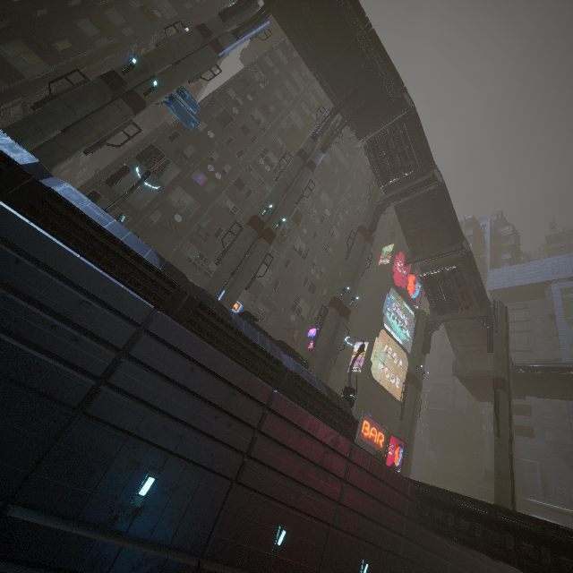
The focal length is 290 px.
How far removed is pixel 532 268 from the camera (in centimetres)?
5041

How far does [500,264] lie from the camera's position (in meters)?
70.1

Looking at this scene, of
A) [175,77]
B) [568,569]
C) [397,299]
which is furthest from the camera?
[397,299]

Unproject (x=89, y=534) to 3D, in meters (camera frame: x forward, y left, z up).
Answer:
(7.77, 5.35, -6.73)

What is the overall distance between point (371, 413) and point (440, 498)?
1611 centimetres

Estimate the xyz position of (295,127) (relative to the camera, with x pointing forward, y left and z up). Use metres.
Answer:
(35.59, -1.06, 19.74)

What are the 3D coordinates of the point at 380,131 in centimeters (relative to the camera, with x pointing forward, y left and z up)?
(2777, -907, 1505)

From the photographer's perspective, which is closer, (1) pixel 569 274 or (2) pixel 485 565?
(2) pixel 485 565

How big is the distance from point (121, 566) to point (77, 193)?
11624 millimetres

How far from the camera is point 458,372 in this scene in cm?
3262

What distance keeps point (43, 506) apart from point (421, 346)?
31.4m

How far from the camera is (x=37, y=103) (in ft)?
42.4

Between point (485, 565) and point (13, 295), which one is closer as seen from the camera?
point (13, 295)

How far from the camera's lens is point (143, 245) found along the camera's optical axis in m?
11.2

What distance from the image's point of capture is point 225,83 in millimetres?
26922

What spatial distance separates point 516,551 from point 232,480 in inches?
569

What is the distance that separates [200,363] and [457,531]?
17046 mm

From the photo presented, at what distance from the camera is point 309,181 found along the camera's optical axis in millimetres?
24531

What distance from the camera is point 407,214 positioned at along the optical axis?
29359 millimetres

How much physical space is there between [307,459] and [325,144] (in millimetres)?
24779

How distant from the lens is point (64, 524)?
24.7 ft

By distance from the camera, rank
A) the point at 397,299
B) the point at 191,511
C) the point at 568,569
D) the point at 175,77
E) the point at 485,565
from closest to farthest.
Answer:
the point at 191,511, the point at 568,569, the point at 175,77, the point at 485,565, the point at 397,299

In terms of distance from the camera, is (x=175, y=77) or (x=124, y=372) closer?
(x=124, y=372)
